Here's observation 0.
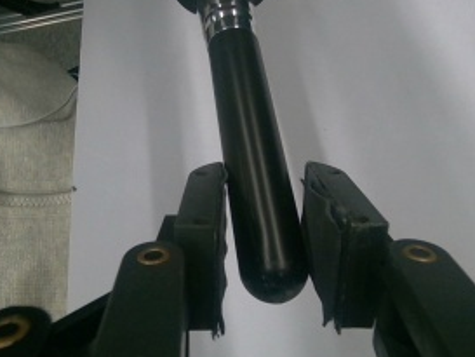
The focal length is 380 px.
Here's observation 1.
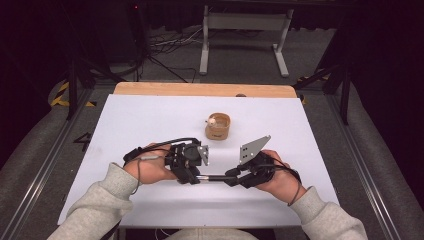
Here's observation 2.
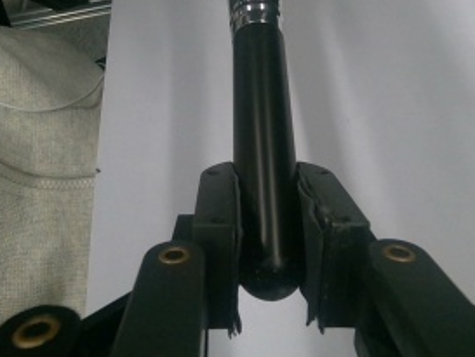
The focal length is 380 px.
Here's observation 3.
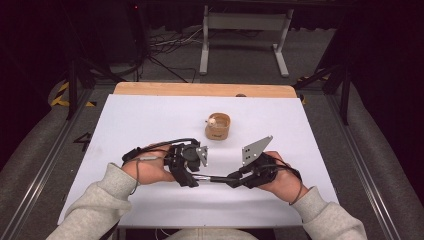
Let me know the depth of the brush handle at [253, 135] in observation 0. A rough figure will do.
roughly 4 inches

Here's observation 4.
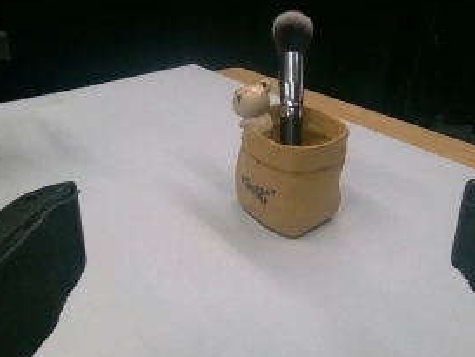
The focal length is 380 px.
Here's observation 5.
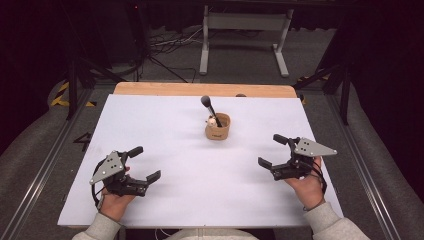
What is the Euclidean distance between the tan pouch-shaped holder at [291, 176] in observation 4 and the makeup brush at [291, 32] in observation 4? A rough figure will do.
roughly 5 inches

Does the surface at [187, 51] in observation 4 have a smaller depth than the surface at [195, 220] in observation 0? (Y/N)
N

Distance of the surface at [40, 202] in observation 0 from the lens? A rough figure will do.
roughly 10 inches

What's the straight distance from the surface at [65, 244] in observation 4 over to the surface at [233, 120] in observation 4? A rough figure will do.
roughly 16 inches

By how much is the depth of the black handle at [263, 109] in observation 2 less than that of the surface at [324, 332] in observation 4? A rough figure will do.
4 inches

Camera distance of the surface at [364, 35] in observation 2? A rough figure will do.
roughly 9 inches

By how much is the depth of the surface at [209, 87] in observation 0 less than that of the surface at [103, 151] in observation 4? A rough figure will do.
7 inches

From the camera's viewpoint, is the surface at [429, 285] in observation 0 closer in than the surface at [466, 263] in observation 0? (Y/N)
Y

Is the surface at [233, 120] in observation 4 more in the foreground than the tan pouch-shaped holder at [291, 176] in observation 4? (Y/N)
N

